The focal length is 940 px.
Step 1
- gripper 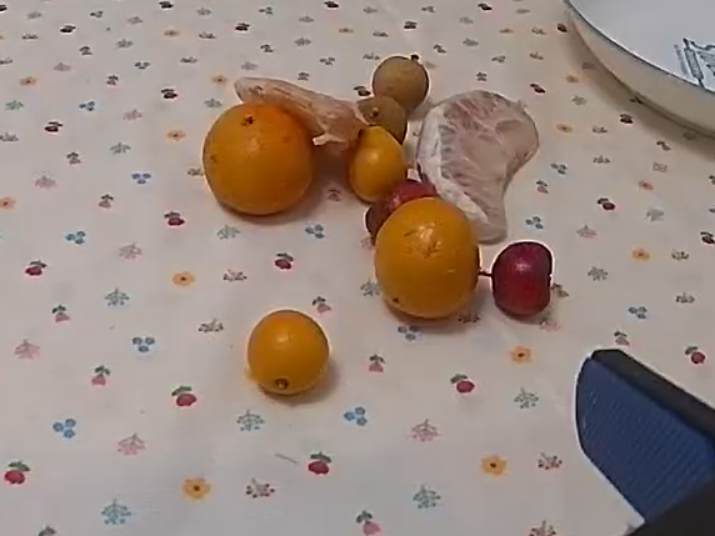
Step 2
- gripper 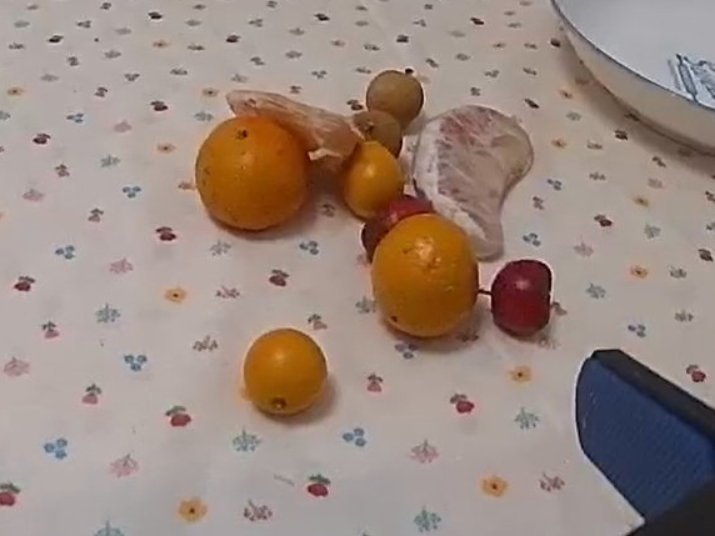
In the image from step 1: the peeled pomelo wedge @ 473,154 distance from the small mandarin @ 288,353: 13 centimetres
